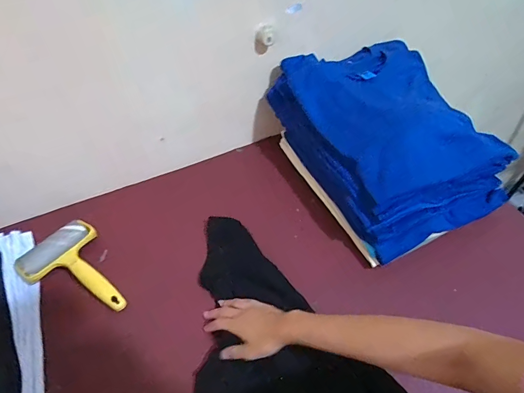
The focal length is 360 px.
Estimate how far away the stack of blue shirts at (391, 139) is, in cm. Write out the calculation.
Edge pixels: (289, 56), (428, 238)
Physical span ≈ 40.8 cm
Span in the image = √((428 - 289)² + (238 - 56)²) = 229 px
Depth = focal length × physical span / span in the image = 360 × 40.8 / 229 = 64.1 cm
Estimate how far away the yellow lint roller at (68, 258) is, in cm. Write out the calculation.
Edge pixels: (75, 220), (115, 311)
Physical span ≈ 15.3 cm
Span in the image = √((115 - 75)² + (311 - 220)²) = 99 px
Depth = focal length × physical span / span in the image = 360 × 15.3 / 99 = 55.6 cm
